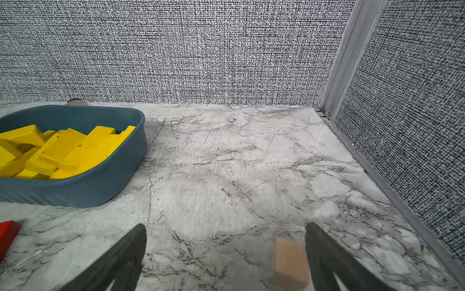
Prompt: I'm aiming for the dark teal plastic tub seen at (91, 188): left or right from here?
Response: left

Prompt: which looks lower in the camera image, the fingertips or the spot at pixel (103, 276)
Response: the spot at pixel (103, 276)

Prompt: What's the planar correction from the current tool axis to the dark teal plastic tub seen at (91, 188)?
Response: 16.2 centimeters to the left; 4.6 centimeters down

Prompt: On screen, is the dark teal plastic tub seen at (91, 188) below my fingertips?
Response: no

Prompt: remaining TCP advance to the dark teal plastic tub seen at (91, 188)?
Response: 8.6 centimeters

